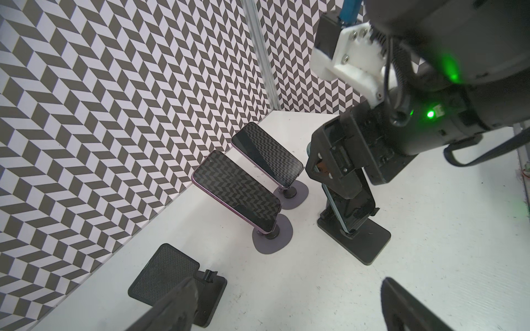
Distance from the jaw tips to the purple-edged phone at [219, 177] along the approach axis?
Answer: Roughly 19.9 centimetres ahead of the tips.
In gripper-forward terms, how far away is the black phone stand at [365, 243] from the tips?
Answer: About 17.3 centimetres, forward only.
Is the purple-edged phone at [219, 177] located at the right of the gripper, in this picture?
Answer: No.
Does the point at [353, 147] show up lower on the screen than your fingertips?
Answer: No.
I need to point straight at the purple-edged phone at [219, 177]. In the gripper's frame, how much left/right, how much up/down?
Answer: Shift 9.8 centimetres to the left and 3.8 centimetres down.
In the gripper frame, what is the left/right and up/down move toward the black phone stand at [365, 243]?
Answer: Aligning the claw with the black phone stand at [365, 243] in the gripper's own frame takes 13.7 centimetres to the right and 14.0 centimetres down.
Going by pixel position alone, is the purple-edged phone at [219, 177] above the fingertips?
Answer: Yes.
